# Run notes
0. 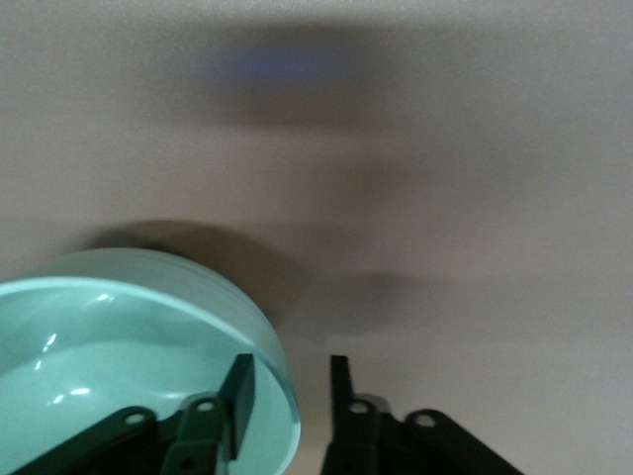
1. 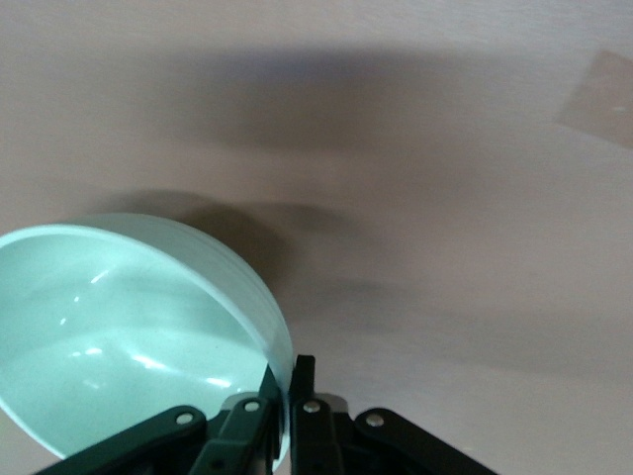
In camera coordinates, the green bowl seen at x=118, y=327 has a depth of 17.9cm.
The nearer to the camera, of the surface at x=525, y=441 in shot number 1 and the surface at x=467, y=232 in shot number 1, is the surface at x=467, y=232 in shot number 1.
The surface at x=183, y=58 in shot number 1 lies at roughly 14.2cm from the camera.
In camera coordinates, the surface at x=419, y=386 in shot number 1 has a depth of 19.9cm.
